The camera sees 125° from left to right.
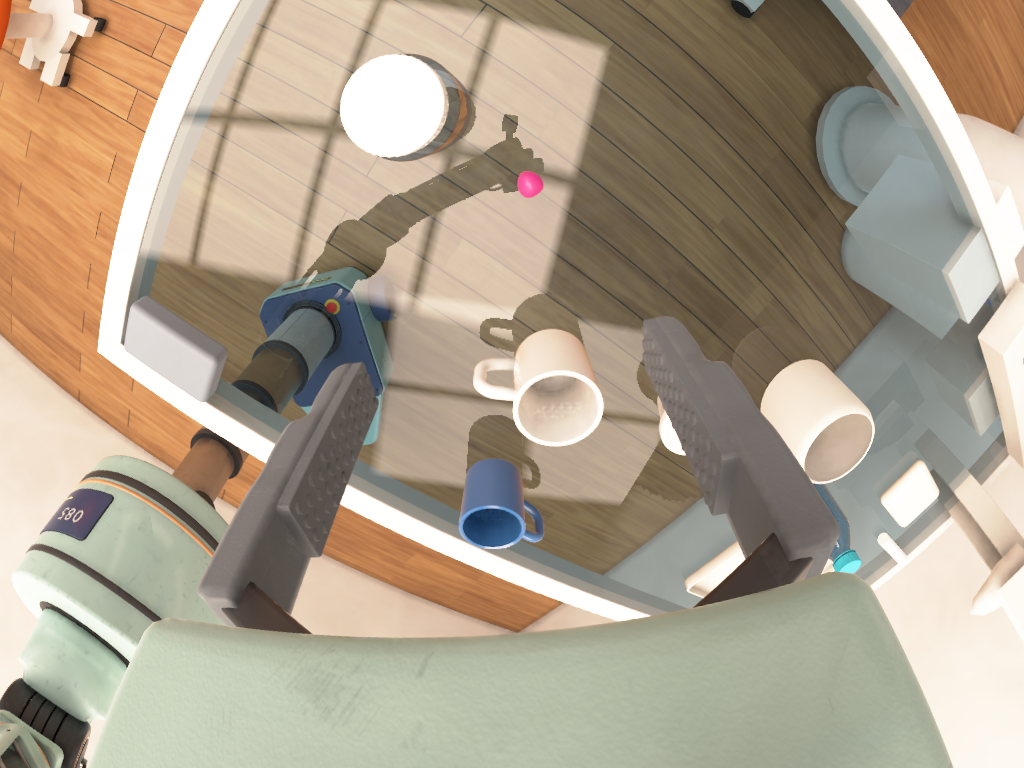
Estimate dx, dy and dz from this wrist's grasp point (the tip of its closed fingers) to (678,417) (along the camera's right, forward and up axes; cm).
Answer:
(4.0, -3.2, -1.4)

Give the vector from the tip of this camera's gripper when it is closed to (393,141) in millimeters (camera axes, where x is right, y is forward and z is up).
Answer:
(-66, 108, 135)

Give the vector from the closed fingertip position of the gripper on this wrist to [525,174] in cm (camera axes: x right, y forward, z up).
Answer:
(1.3, 22.4, 16.5)

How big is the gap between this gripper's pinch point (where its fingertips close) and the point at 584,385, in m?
0.319

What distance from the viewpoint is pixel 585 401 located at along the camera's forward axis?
0.430m

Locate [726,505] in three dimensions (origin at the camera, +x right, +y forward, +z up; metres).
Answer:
(0.041, 0.082, -0.023)

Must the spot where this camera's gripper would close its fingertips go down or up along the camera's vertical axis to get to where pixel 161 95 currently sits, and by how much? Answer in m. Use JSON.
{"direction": "up", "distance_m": 0.274}

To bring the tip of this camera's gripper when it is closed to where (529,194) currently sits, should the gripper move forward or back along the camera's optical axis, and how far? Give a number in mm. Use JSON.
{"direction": "forward", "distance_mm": 231}

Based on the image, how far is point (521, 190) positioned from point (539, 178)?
0.059ft

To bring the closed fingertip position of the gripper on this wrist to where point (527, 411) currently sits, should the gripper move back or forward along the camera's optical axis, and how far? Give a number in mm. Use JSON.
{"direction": "forward", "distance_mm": 294}

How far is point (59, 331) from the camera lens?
60.77 inches

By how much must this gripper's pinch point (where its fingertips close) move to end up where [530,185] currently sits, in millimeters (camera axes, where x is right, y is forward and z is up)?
(17, 223, 155)

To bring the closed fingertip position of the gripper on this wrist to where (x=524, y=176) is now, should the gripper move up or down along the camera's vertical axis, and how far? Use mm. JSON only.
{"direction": "up", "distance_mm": 163}

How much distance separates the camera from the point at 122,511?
0.472 metres

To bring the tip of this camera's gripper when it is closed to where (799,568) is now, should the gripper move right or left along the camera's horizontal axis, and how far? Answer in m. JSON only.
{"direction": "right", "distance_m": 0.044}

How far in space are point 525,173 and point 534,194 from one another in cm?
1.9

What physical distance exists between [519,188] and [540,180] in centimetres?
1.9

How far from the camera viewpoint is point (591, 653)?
36mm

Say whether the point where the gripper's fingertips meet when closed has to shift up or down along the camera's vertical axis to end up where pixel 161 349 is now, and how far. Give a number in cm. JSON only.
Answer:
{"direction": "up", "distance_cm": 3.2}

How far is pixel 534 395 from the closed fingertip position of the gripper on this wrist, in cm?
32.9
